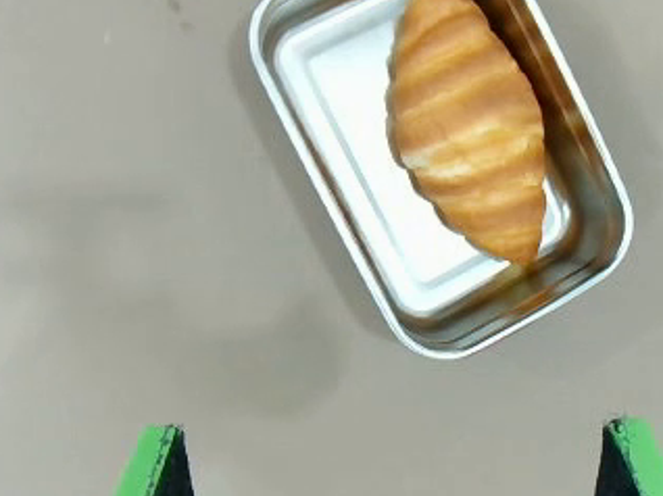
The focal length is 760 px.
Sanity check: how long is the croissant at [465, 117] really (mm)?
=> Somewhere around 124 millimetres.
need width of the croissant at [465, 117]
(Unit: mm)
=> I'd put it at 68 millimetres.
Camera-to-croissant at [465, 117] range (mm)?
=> The depth is 339 millimetres.
